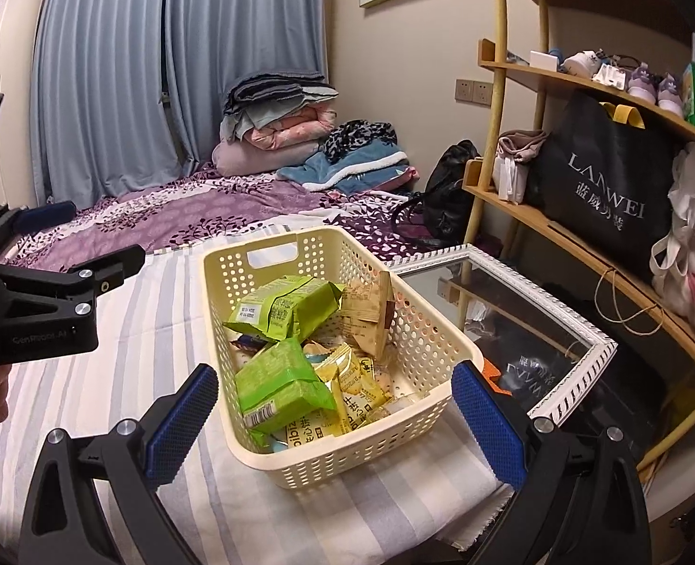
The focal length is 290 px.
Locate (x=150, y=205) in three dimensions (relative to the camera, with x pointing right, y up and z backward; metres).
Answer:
(-0.881, 0.350, -1.066)

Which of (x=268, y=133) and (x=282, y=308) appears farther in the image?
(x=268, y=133)

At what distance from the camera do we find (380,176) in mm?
1182

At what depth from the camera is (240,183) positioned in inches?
48.10

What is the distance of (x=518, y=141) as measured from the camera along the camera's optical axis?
1.713ft

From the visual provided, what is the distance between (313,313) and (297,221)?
0.645 metres

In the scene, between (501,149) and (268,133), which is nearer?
(501,149)

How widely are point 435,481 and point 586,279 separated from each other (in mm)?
746

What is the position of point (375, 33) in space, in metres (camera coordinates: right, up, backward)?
(0.160, 1.265, -1.083)

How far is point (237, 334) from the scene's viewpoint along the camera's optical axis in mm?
359

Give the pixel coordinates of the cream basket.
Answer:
(260, 258)

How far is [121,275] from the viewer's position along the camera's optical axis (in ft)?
0.379

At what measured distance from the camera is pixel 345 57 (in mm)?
1359

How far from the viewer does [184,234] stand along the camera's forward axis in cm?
83.7

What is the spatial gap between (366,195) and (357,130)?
33.3 cm

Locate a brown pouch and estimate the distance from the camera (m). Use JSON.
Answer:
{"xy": [367, 320], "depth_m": 0.278}

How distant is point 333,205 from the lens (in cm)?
103.7

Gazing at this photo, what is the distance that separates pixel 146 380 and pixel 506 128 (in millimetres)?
1078

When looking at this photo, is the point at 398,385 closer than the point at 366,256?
Yes
